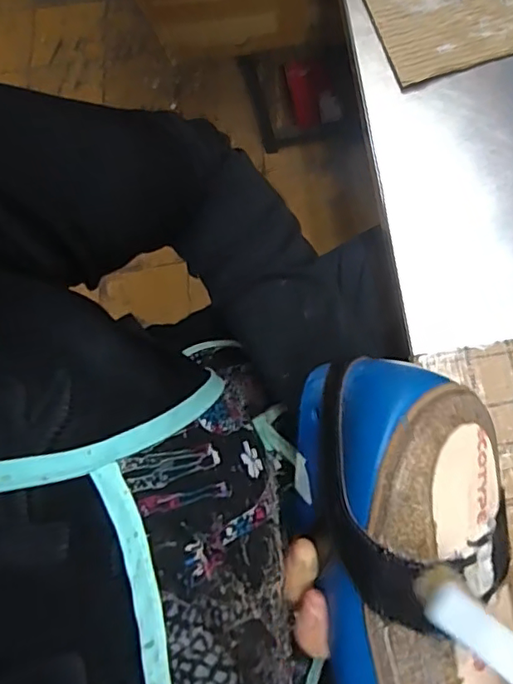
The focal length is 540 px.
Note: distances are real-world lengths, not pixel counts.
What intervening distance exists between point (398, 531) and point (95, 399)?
0.12 metres

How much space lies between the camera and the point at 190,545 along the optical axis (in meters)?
0.21

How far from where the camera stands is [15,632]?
169 millimetres

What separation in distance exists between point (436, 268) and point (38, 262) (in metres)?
0.30

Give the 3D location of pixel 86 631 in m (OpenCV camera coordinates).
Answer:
(-0.045, 0.077, 0.185)

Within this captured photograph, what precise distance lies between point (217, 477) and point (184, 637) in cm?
5.1

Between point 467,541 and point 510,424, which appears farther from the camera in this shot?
point 510,424

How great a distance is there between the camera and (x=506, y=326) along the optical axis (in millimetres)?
389

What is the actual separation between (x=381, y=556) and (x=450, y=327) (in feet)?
0.71

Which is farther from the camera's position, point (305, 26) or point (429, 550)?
point (305, 26)

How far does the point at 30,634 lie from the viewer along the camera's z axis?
172mm

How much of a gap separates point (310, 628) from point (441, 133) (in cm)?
35.7

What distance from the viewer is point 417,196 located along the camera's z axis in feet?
1.35

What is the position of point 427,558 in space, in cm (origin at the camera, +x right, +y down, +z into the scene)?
(6.5, 7.7, 21.4)

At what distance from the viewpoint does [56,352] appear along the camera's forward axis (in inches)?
7.70

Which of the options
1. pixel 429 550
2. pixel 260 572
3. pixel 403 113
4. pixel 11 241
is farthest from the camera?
pixel 403 113

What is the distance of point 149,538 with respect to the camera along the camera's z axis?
0.668 feet

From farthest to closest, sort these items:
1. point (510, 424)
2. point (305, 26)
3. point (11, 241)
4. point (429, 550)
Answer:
1. point (305, 26)
2. point (510, 424)
3. point (429, 550)
4. point (11, 241)

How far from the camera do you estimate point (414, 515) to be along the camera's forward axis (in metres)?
0.21

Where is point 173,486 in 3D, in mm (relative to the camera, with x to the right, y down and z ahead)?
(-27, 48, 218)

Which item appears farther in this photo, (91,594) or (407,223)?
(407,223)

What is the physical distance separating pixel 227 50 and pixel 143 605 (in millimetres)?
889

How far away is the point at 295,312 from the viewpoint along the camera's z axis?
32.5 centimetres
